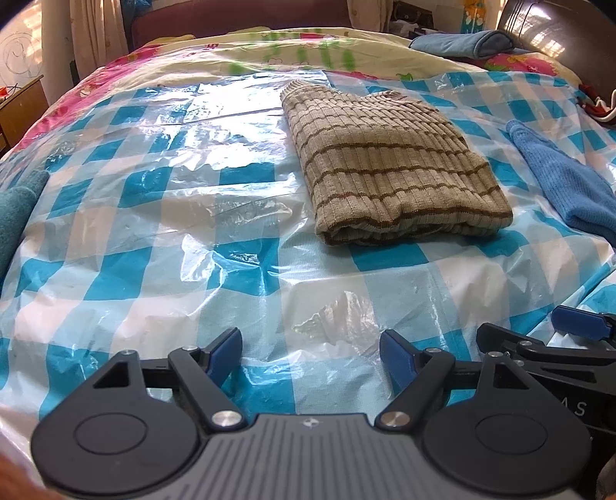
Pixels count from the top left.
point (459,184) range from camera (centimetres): 21.6
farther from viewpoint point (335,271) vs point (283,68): point (283,68)
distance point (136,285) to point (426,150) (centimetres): 27.0
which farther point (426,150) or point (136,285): point (426,150)
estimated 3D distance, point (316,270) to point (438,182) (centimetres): 12.4
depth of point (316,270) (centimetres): 20.0
